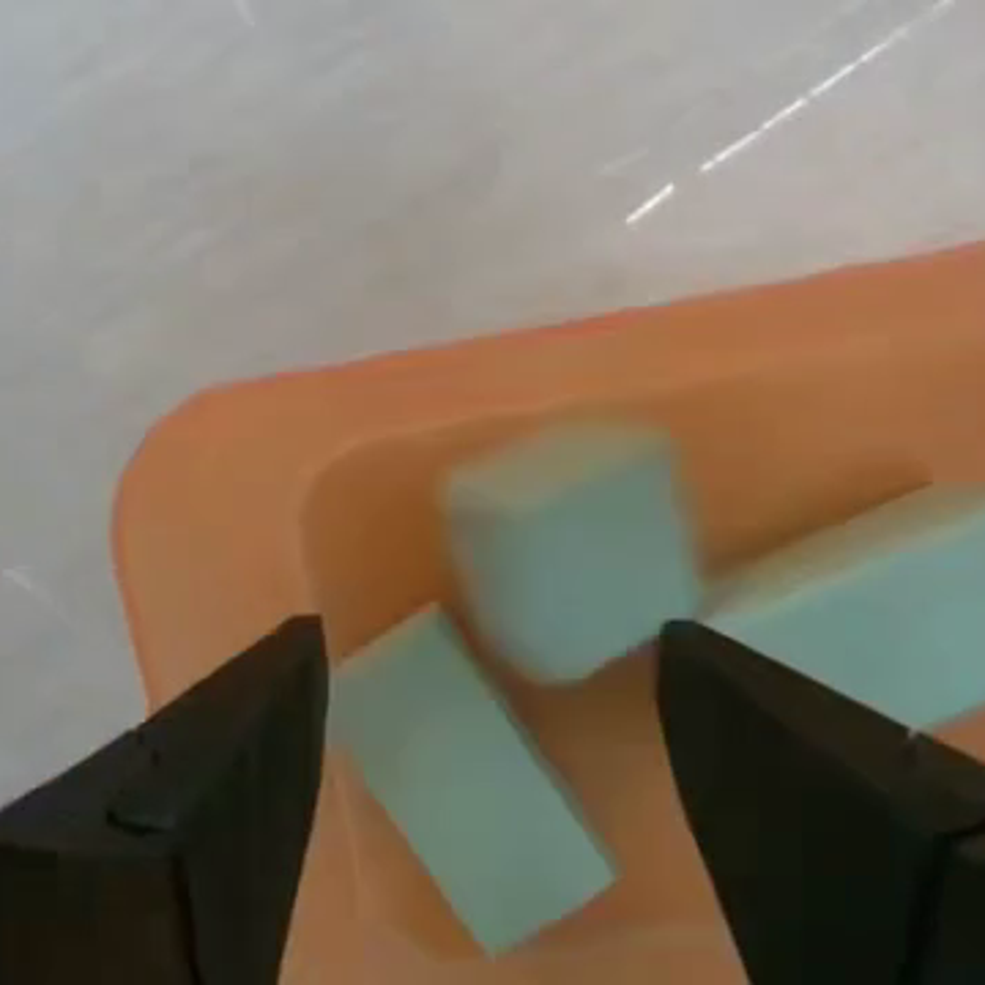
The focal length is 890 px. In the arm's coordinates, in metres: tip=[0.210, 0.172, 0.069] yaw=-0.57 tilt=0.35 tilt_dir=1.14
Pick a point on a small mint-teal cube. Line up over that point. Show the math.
Small mint-teal cube: pixel (575, 548)
Spot straight below the gripper: (488, 615)
Error right in the picture ≈ 0.014 m
Error up in the picture ≈ 0.011 m
Picture right, in the arm's axes = (cos(yaw), sin(yaw)) = (cos(-0.57), sin(-0.57)) = (0.842, -0.540)
Picture up, in the arm's axes = (-sin(yaw), cos(yaw)) = (0.540, 0.842)
Move = error right × picture right + error up × picture up = 0.014 × (0.842, -0.540) + 0.011 × (0.540, 0.842) = (0.018, 0.002) m
Target = tip + move = (0.210, 0.172) + (0.018, 0.002) = (0.228, 0.174) m
Distance to move = √(0.018² + 0.002²) = 0.018 m
Lined up to begin with (within 0.02 m)? 0.018 < 0.02, so yes
